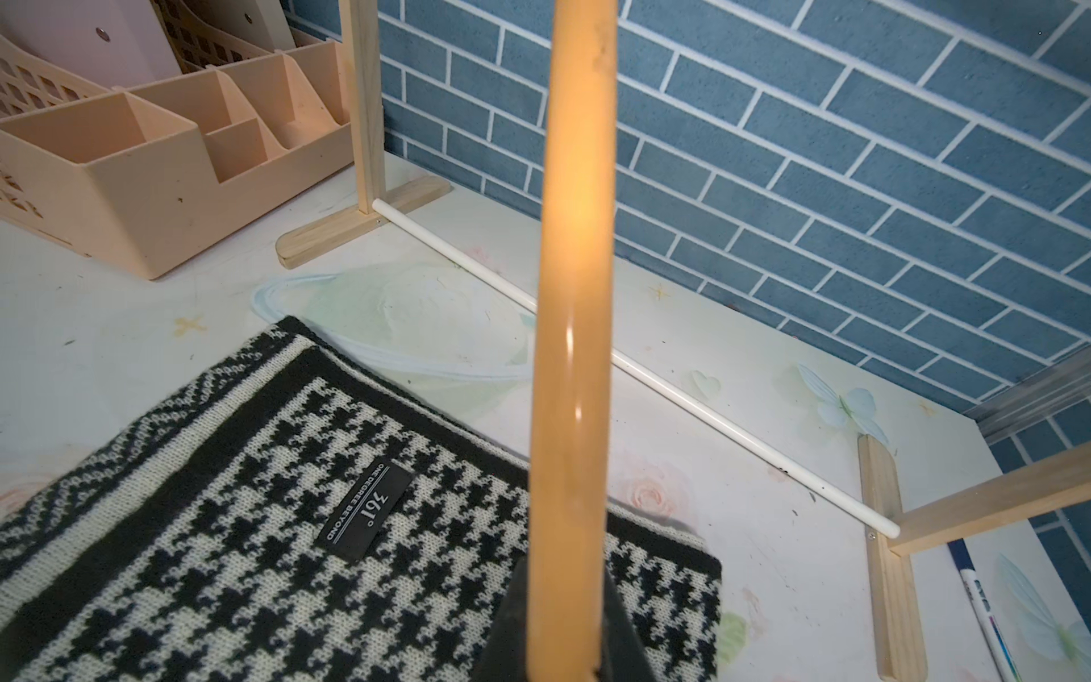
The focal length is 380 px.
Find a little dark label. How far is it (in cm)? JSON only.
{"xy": [354, 524], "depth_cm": 22.5}
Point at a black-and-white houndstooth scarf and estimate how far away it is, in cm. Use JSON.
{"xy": [168, 574], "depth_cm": 19.3}
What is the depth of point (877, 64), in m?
0.353
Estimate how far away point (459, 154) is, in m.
0.543
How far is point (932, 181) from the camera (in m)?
0.394
